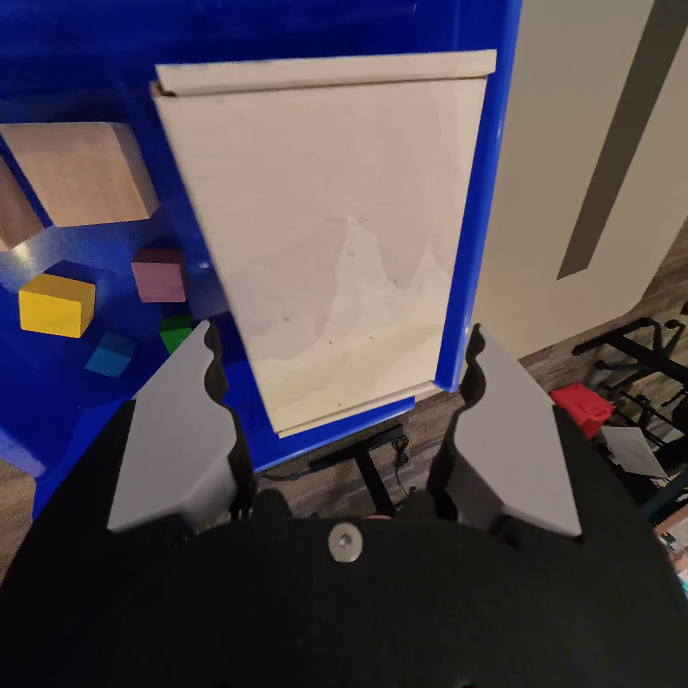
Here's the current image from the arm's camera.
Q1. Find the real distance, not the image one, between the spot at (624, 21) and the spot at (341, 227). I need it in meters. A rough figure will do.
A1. 0.29

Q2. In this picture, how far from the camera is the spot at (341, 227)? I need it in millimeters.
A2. 110

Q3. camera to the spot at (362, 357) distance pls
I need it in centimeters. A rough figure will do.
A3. 15

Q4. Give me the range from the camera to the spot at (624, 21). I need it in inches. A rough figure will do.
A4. 8

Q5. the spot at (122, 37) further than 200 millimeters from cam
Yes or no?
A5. no

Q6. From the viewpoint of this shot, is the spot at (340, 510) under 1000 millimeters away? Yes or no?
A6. no

